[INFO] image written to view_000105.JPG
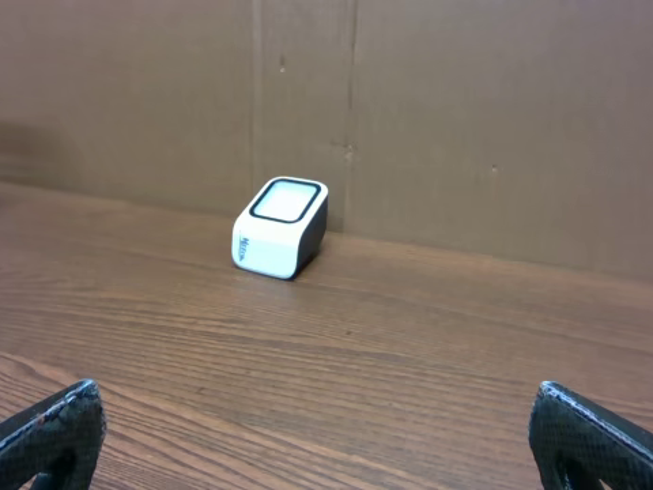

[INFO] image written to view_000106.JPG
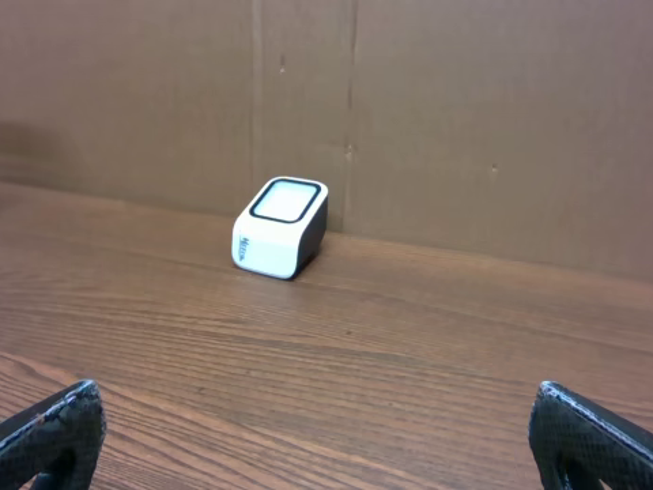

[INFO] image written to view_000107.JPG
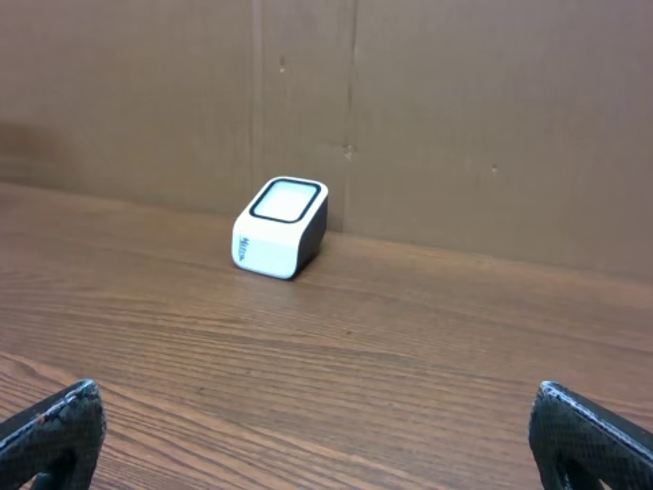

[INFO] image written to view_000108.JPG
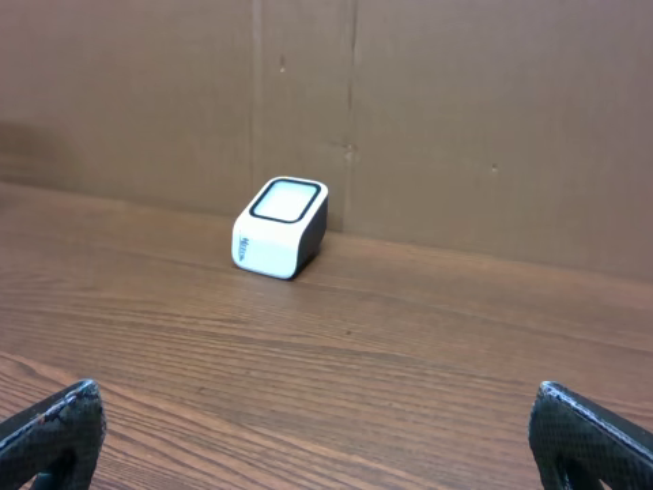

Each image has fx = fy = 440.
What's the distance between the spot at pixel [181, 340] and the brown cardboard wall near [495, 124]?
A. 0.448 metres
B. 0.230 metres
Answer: A
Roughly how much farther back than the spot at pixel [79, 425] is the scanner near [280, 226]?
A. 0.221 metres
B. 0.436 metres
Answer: B
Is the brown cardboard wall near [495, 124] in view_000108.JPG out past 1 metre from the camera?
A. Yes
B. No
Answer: B
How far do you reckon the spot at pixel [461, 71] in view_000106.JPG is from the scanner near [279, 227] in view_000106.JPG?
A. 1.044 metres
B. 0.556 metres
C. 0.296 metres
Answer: C
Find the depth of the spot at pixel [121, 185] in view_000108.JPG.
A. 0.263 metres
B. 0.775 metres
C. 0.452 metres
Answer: B
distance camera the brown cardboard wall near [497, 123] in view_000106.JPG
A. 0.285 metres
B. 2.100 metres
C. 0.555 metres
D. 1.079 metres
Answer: C
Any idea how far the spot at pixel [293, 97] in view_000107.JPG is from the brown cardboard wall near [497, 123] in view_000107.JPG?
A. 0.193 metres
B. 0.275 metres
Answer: B
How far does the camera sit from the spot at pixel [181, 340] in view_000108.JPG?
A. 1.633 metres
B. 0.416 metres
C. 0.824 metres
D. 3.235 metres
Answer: B
